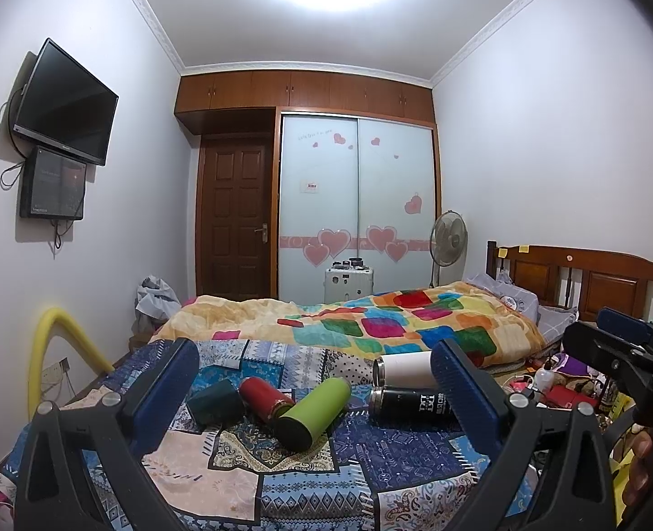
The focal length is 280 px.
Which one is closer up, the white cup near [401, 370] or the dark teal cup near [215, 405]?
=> The dark teal cup
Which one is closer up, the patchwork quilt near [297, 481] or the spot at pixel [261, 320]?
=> The patchwork quilt near [297, 481]
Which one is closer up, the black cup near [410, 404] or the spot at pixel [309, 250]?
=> The black cup near [410, 404]
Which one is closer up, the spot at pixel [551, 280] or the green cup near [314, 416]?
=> The green cup near [314, 416]
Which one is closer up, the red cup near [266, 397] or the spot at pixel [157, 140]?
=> The red cup near [266, 397]
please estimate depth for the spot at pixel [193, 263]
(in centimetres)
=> About 286.5 cm
